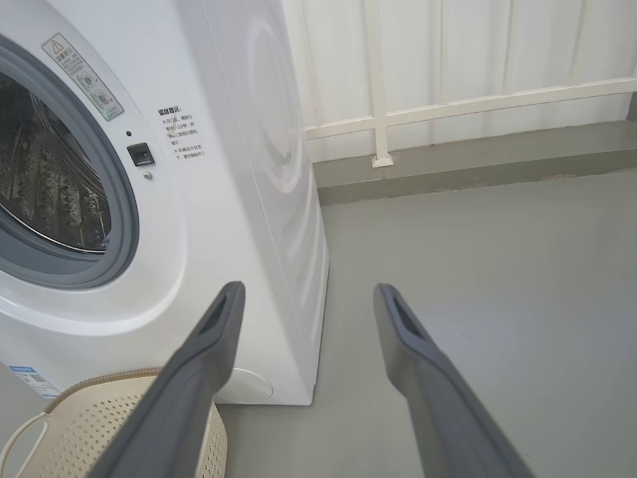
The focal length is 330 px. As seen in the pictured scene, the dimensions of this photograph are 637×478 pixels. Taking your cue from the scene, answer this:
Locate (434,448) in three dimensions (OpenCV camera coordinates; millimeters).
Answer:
(22, 40, 64)

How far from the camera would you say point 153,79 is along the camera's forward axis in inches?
10.08

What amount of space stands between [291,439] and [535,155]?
1.01 meters

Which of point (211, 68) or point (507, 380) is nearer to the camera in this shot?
point (211, 68)

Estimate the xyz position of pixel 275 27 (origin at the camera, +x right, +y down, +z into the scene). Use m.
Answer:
(-0.059, -0.294, 0.448)

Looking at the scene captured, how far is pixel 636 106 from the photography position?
103.0cm

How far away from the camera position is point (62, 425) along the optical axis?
0.46m

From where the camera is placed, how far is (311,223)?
0.63 metres

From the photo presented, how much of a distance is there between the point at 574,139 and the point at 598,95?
13.1 cm

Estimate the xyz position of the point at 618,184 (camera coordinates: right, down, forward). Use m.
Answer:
(0.816, -0.147, 0.907)

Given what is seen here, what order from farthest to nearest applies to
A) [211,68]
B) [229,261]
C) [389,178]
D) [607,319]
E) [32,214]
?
[389,178] → [607,319] → [32,214] → [229,261] → [211,68]

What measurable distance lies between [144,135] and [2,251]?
1.034 ft

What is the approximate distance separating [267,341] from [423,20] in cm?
97.0

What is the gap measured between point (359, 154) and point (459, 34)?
449 mm

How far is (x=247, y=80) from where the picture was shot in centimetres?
34.5

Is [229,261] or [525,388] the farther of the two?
[525,388]

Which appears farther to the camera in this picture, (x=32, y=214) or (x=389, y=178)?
(x=389, y=178)

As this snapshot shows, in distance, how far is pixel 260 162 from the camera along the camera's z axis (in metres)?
0.37

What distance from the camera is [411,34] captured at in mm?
946

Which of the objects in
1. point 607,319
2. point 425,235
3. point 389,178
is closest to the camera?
point 607,319

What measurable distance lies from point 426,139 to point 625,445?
0.99 metres

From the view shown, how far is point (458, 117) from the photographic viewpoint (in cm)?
114.7

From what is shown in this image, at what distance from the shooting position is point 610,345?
53.0cm
